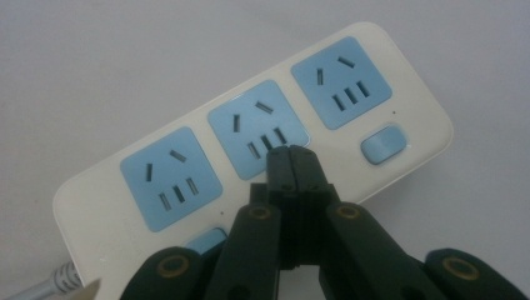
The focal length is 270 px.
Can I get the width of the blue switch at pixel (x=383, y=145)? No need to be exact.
1 cm.
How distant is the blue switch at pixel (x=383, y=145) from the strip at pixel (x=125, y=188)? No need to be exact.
11 cm.
